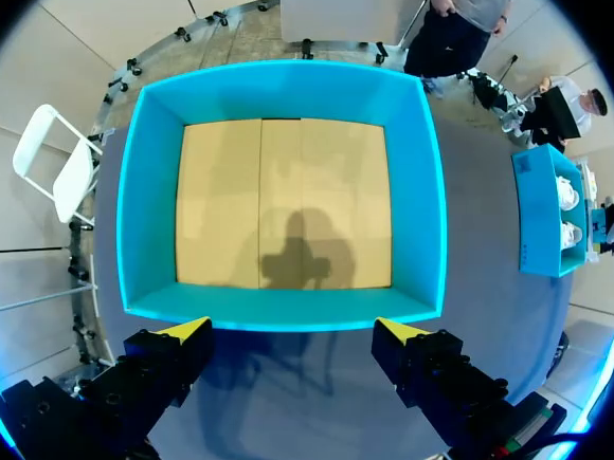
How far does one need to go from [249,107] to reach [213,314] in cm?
29.7

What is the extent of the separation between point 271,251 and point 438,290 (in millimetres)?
238

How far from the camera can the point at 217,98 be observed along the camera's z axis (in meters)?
0.268

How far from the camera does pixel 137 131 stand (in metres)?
0.204

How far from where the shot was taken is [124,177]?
194 mm

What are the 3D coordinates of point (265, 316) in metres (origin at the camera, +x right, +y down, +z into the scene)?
(-0.043, 0.091, 0.219)

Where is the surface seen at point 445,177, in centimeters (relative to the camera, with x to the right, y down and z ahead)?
(26.6, -10.3, 36.3)

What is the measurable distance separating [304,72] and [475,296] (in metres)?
0.510

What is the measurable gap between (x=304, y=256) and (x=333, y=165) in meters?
0.150

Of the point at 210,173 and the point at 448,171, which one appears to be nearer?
the point at 210,173

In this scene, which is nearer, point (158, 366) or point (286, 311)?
point (158, 366)

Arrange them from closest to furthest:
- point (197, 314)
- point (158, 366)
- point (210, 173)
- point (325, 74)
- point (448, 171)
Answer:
point (158, 366) → point (197, 314) → point (325, 74) → point (210, 173) → point (448, 171)

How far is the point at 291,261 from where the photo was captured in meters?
0.336

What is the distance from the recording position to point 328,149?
0.344 metres

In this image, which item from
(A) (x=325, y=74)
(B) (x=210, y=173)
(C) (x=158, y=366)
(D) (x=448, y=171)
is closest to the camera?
(C) (x=158, y=366)

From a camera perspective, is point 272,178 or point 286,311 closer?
point 286,311

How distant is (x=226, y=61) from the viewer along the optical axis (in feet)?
3.817

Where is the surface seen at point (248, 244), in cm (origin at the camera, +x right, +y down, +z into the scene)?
(-8.9, 2.2, 33.3)

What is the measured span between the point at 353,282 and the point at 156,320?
36.4cm

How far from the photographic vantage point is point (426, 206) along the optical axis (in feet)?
0.800

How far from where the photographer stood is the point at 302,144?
342 millimetres

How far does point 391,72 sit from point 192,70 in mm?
1641

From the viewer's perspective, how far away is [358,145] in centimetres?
34.7
